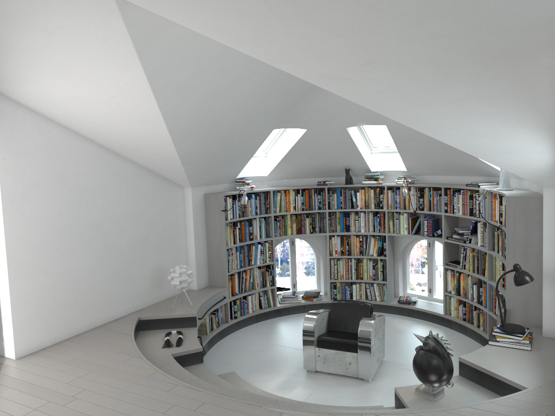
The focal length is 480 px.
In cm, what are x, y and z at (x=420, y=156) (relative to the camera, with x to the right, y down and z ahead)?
(206, -54, 690)

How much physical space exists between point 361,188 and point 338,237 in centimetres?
87

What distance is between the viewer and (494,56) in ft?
9.16

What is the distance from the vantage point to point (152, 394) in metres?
3.89

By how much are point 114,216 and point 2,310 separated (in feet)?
5.06

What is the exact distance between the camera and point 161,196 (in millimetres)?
6423

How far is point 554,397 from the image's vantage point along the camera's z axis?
3584mm

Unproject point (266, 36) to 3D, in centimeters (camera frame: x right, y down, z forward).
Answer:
(-7, -97, 297)

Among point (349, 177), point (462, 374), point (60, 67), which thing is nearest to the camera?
point (60, 67)

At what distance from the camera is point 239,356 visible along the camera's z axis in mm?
6228

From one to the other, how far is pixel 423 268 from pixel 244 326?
22.7m

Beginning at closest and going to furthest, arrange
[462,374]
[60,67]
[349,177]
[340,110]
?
[60,67]
[462,374]
[340,110]
[349,177]

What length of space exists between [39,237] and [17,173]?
2.27 ft

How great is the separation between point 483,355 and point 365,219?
11.6ft

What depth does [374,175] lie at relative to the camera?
7.54 meters

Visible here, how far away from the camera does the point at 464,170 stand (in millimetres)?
6696

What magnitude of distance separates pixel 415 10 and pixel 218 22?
3.78 ft

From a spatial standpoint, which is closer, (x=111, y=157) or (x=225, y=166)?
(x=111, y=157)

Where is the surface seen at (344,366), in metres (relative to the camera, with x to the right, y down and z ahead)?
(0.76, 1.98, 5.49)

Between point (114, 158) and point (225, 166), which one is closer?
point (114, 158)

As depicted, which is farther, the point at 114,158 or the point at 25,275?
the point at 114,158

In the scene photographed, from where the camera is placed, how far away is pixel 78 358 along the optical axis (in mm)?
4649

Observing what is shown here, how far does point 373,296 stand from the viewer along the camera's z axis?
25.3 ft
